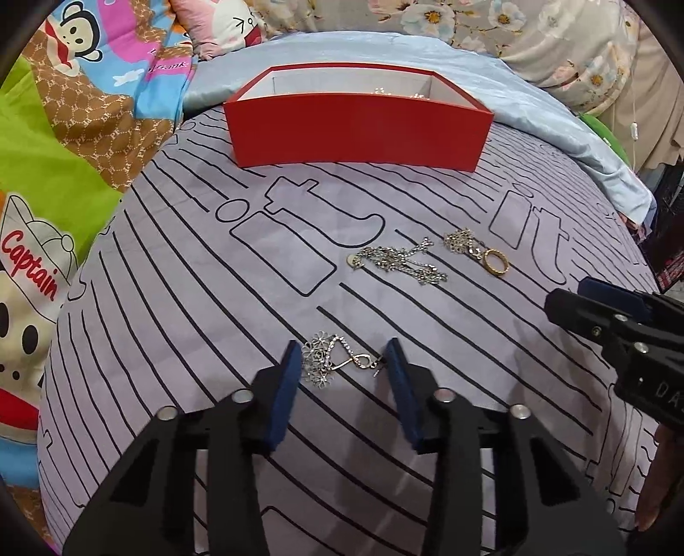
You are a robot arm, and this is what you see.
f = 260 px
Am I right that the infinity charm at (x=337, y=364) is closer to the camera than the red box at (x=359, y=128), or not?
yep
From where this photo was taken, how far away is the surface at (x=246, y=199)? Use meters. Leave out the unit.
0.184
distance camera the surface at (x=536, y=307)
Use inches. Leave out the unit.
5.5
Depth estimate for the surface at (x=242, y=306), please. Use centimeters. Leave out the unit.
13.7
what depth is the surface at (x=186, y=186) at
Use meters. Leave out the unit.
0.194
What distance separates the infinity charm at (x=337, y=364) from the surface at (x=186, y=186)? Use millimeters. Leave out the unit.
197
